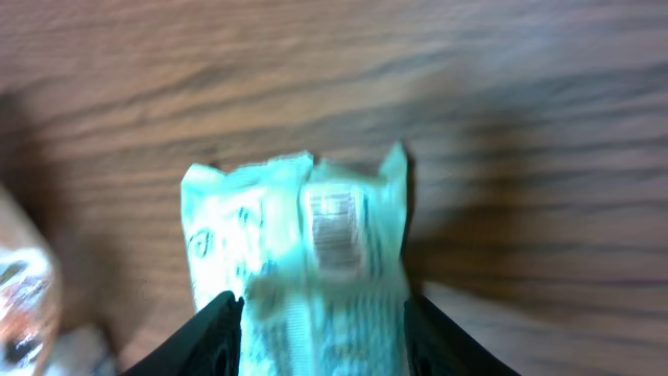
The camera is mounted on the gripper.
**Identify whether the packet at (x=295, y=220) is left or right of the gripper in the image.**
The packet at (x=295, y=220)? left.

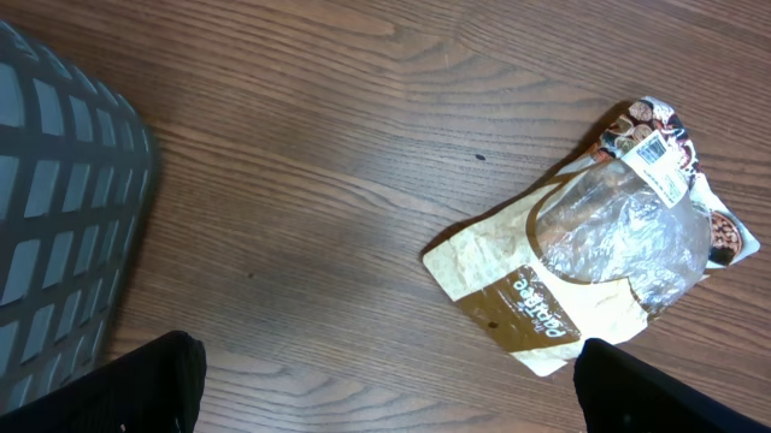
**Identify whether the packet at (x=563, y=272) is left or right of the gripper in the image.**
The packet at (x=563, y=272)? right.

